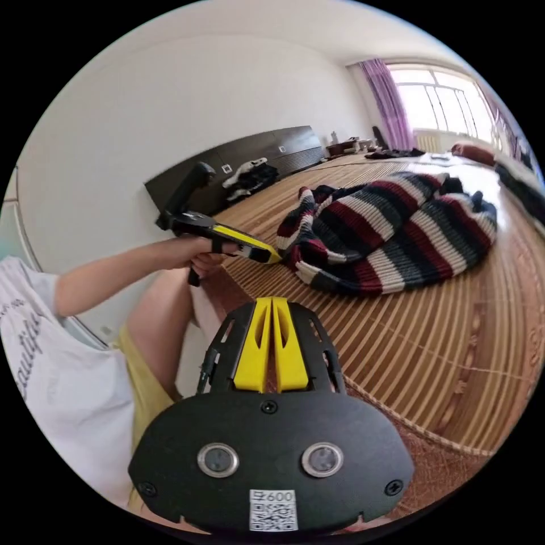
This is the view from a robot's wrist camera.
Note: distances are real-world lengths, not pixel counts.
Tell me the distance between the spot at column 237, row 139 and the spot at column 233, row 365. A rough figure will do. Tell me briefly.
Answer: My estimate is 206 centimetres.
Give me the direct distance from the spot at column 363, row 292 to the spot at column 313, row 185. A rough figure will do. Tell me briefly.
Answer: That's roughly 71 centimetres.
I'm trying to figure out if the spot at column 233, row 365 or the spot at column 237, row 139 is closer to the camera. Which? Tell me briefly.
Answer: The spot at column 233, row 365 is the nearer one.
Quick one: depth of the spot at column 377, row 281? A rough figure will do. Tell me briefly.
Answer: 16 centimetres or so.
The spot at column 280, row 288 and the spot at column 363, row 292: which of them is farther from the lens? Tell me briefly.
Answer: The spot at column 280, row 288 is deeper.
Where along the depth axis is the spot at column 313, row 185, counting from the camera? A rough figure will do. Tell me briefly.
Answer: 68 centimetres.
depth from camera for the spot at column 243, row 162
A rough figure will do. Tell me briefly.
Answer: Estimated at 145 centimetres.
